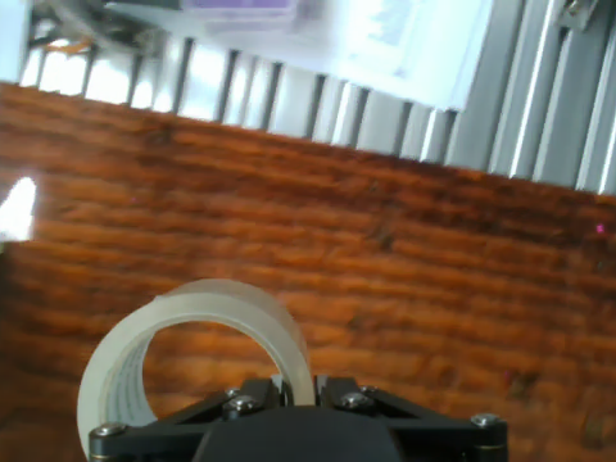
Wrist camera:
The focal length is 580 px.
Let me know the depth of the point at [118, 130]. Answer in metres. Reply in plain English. Maybe 0.510 m.
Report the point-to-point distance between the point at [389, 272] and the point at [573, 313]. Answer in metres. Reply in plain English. Around 0.167 m.
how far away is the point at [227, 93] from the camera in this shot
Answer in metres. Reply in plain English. Roughly 0.513 m from the viewpoint.
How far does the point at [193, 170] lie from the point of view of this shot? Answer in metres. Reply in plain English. Its depth is about 0.512 m.
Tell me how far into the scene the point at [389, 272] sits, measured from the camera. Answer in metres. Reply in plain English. That's 0.515 m.
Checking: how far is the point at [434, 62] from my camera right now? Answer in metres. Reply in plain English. 0.514 m, roughly.
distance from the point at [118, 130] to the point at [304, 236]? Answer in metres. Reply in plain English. It's about 0.188 m.
